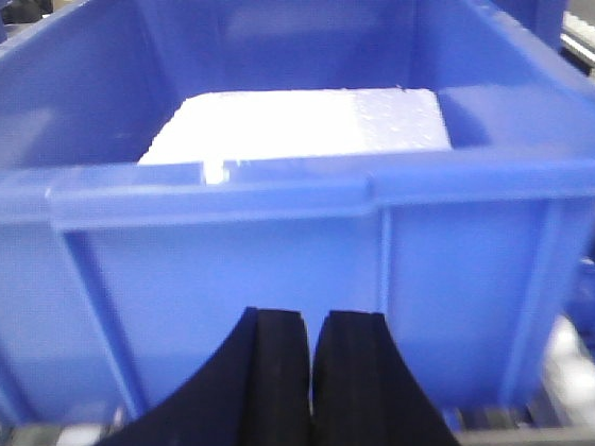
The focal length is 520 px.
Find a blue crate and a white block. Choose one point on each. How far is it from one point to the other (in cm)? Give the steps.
Blue crate: at (288, 191), depth ≈ 19.0 cm
White block: at (300, 123), depth ≈ 45.3 cm
Difference in the image plane ≈ 7.9 cm
Depth difference = 45.3 − 19.0 = 26.3 cm
Total distance = √(difference in the image plane² + depth difference²) = √(7.9² + 26.3²) = 27.5 cm
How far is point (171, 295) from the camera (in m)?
0.245
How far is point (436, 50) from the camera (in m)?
0.501
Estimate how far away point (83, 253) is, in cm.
22.6
